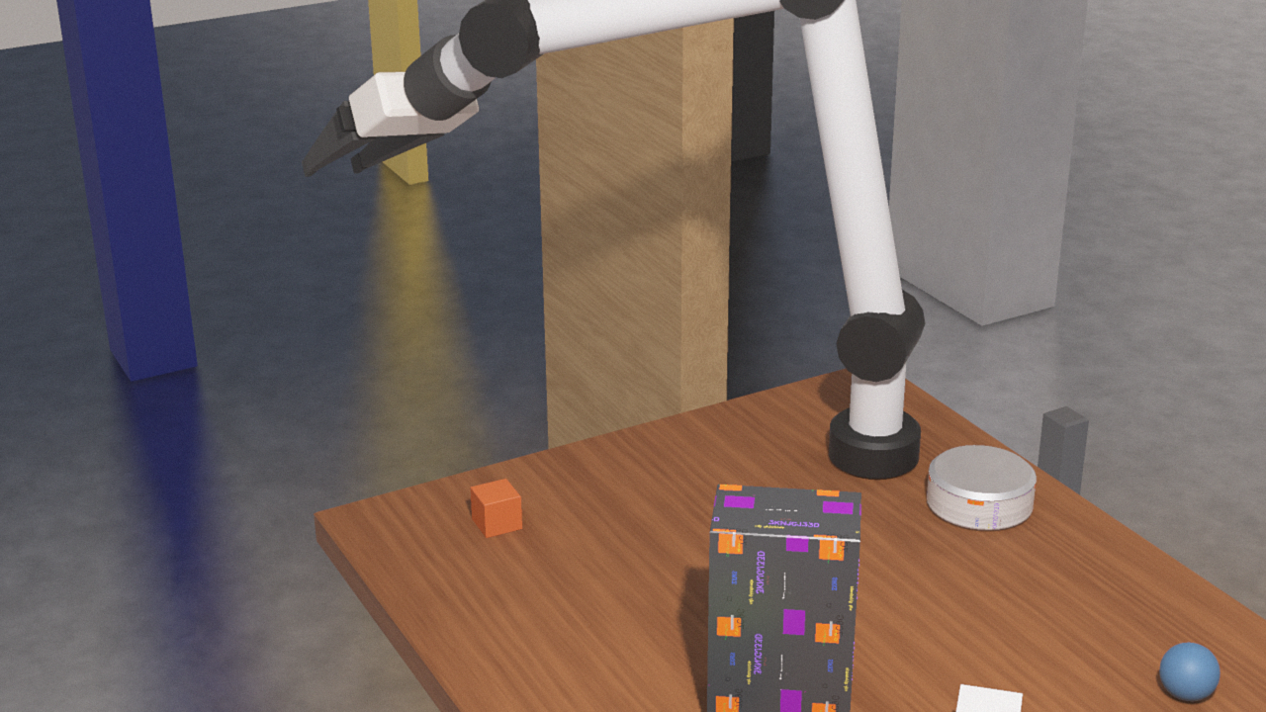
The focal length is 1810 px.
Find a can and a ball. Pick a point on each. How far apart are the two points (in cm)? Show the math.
Can: pixel (981, 488), depth ~ 142.8 cm
Ball: pixel (1189, 671), depth ~ 122.0 cm
Offset across the image ~ 14.8 cm
Depth offset = 142.8 - 122.0 = 20.8 cm
Total distance = sqrt(offset across the image**2 + depth offset**2) = sqrt(14.8**2 + 20.8**2) = 25.5 cm
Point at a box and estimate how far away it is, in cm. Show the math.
Location: (782, 599)
Edges: (709, 597), (856, 602)
Size in pixels = sqrt((856 - 709)**2 + (602 - 597)**2) = 147 px
Real size ~ 9.3 cm
Distance = focal length * real size / size in pixels = 1810 * 9.3 / 147 = 114.5 cm
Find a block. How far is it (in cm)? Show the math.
Location: (496, 507)
Edges: (490, 483), (502, 533)
Size in pixels = sqrt((502 - 490)**2 + (533 - 483)**2) = 51 px
Real size ~ 4.1 cm
Distance = focal length * real size / size in pixels = 1810 * 4.1 / 51 = 145.5 cm
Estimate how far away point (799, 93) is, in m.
4.865
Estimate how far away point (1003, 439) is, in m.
3.173
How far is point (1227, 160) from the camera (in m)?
4.390
